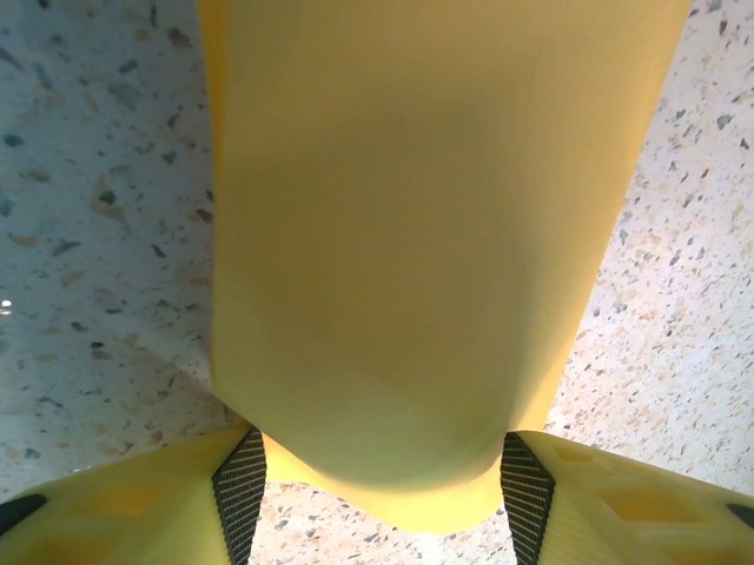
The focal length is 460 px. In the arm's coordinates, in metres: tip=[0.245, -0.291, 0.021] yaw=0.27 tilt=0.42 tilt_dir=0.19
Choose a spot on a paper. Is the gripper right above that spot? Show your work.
Paper: at (412, 236)
Spot straight below the gripper: (366, 419)
Gap right in the picture ≈ 0.010 m
Gap up in the picture ≈ 0.042 m
Picture right, in the arm's axes = (cos(yaw), sin(yaw)) = (cos(0.27), sin(0.27)) = (0.964, 0.267)
Picture up, in the arm's axes = (-sin(yaw), cos(yaw)) = (-0.267, 0.964)
Move = gap right × picture right + gap up × picture up = 0.010 × (0.964, 0.267) + 0.042 × (-0.267, 0.964) = (-0.002, 0.043) m
Target = tip + move = (0.245, -0.291) + (-0.002, 0.043) = (0.243, -0.248) m
Length of the move = √((-0.002)² + 0.043²) = 0.043 m
Lined up (within 0.02 m)? 0.043 ≥ 0.02, so no
